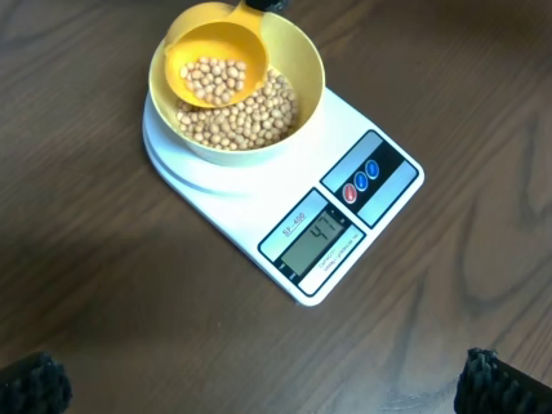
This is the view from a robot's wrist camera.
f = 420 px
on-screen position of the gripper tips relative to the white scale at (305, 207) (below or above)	Below
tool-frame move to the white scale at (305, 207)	Right 3.0 cm, down 5.1 cm, forward 22.6 cm
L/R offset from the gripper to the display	Right 4.2 cm
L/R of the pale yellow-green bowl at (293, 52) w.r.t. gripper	Right
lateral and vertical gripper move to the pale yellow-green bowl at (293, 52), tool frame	Right 2.1 cm, up 5.6 cm
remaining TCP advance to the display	21.4 cm
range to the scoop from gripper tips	26.8 cm
